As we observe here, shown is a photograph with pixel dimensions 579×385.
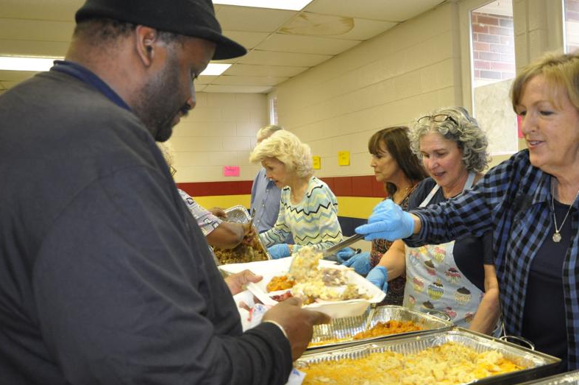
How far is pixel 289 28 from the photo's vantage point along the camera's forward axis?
4944mm

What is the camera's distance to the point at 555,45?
134 inches

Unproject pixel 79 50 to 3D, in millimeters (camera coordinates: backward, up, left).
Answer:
(-978, 282, 417)

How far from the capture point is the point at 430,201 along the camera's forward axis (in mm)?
2562

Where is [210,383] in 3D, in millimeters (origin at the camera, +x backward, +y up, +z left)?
(-824, -324, 133)

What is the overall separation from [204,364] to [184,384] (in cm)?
4

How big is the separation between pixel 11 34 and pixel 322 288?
4.60m

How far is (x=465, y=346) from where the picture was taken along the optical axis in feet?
5.89

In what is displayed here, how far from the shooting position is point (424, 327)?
2028 mm

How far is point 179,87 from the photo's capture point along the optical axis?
104 cm

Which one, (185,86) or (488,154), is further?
(488,154)

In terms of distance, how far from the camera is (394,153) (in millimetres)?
3032

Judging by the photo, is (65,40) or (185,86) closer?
(185,86)

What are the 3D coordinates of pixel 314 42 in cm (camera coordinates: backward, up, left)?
(-548, 170, -29)

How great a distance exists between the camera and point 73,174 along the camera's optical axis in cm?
76

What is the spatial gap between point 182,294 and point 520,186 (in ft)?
4.95

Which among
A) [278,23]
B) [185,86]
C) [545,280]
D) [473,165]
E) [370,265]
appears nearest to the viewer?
[185,86]

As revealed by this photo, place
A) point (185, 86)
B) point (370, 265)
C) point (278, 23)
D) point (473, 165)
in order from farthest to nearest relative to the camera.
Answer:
point (278, 23), point (370, 265), point (473, 165), point (185, 86)

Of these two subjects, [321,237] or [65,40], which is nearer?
[321,237]

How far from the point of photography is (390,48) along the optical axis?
507 cm

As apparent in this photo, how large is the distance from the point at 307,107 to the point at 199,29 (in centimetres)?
612

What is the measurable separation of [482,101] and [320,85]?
9.54 ft

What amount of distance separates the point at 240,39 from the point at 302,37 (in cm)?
68
